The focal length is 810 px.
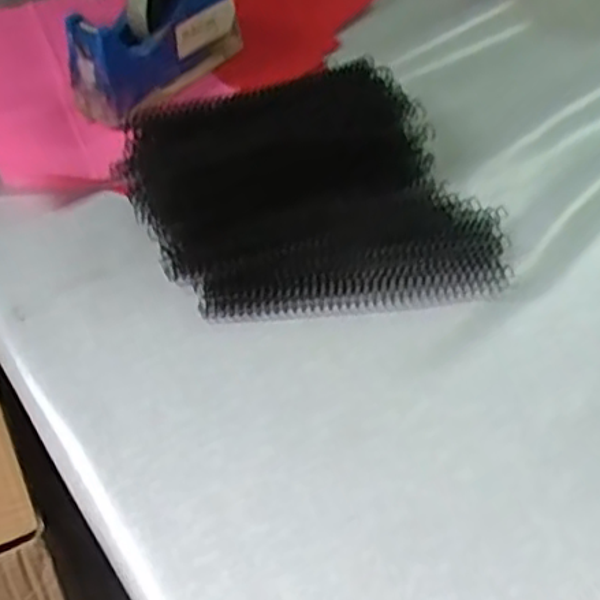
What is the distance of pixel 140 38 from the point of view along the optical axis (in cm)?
67.5

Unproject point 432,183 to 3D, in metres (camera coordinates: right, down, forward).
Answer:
(0.101, -0.089, 0.622)

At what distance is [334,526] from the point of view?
18.16 inches

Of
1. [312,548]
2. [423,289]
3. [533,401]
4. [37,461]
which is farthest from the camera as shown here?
[37,461]

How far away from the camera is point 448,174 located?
0.633m

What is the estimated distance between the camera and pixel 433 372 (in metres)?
0.514

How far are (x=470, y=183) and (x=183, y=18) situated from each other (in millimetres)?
292

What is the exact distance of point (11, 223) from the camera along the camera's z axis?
60.7 centimetres

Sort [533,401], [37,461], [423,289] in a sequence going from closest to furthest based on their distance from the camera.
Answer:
[533,401] < [423,289] < [37,461]

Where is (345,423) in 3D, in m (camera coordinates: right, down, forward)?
(0.028, 0.076, 0.498)

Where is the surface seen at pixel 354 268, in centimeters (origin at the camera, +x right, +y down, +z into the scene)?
(3.8, -2.2, 56.9)

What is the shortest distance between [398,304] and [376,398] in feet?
0.268

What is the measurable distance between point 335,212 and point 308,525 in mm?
236

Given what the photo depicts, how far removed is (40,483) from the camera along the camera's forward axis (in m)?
0.621

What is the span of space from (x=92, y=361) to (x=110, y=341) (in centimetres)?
1.9

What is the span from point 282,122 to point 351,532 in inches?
12.17

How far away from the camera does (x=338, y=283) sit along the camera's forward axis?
563 mm

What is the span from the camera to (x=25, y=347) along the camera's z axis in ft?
1.799

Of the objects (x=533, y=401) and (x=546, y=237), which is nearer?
(x=533, y=401)

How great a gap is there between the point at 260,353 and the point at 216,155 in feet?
0.503

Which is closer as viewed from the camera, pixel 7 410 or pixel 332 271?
pixel 332 271

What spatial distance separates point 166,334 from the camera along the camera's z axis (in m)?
0.545

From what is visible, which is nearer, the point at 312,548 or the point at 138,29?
the point at 312,548
